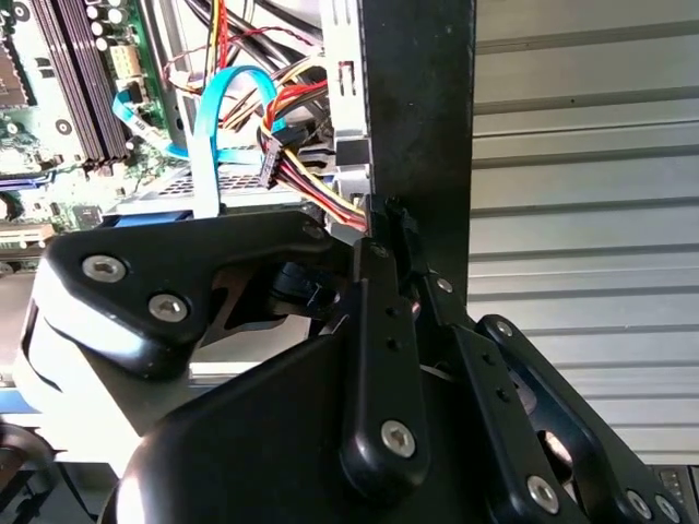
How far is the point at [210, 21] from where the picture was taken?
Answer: 0.23 m
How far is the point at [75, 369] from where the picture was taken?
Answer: 0.07 m
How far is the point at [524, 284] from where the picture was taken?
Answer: 0.37 m
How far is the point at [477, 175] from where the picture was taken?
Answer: 0.33 m
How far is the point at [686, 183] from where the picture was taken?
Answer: 0.32 m
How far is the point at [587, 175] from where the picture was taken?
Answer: 0.32 m
